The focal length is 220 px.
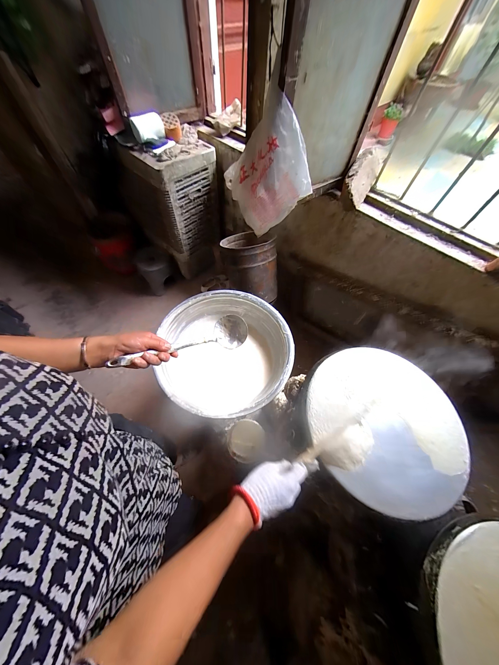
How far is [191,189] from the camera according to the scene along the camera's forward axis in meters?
1.418

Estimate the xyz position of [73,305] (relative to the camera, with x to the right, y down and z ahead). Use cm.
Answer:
(-136.3, -20.7, 168.7)

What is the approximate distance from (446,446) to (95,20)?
99.99 inches

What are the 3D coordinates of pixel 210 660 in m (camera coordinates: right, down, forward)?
(-0.158, 1.319, 0.876)

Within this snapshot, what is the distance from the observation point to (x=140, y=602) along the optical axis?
0.859 ft

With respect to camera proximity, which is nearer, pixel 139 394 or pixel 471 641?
pixel 471 641

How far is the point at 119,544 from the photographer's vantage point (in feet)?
0.719

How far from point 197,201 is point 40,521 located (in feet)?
5.662

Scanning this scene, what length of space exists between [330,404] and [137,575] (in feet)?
1.552

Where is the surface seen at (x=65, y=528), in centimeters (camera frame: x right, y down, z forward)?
(-15.3, 16.2, 18.1)

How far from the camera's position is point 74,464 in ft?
0.711

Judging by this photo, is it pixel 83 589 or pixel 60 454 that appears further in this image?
pixel 60 454

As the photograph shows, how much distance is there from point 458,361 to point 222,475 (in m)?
1.091

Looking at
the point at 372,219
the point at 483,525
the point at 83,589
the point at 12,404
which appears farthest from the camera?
the point at 372,219

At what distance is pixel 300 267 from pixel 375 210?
495 mm

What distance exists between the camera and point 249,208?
81.5cm

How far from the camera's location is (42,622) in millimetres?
142

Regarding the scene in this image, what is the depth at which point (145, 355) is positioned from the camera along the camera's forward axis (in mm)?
452

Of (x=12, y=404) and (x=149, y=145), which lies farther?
(x=149, y=145)

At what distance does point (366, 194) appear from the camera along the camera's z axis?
100.6 cm

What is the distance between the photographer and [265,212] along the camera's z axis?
81.1cm

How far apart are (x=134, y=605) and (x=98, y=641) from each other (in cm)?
3.6

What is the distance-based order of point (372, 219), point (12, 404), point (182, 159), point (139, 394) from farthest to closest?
point (139, 394)
point (182, 159)
point (372, 219)
point (12, 404)
